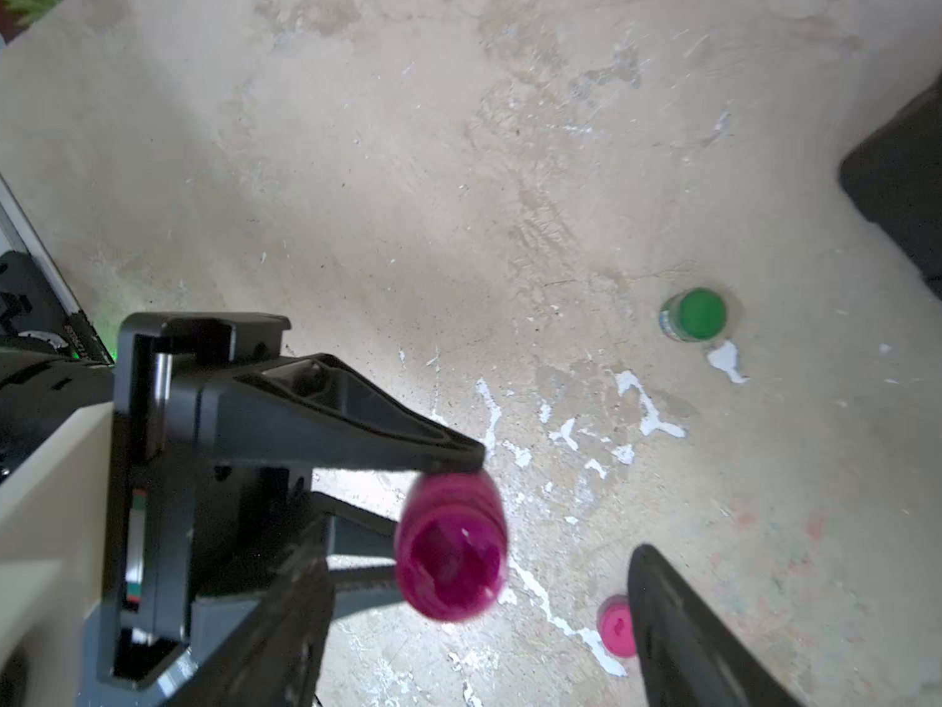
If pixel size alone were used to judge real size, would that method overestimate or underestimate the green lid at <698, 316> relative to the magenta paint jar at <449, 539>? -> Underestimate.
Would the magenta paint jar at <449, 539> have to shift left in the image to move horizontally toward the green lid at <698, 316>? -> No.
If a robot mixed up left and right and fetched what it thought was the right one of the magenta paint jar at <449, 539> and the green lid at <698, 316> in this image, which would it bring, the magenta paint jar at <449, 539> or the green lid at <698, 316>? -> The magenta paint jar.
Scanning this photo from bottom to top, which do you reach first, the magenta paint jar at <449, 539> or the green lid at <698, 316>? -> The magenta paint jar.
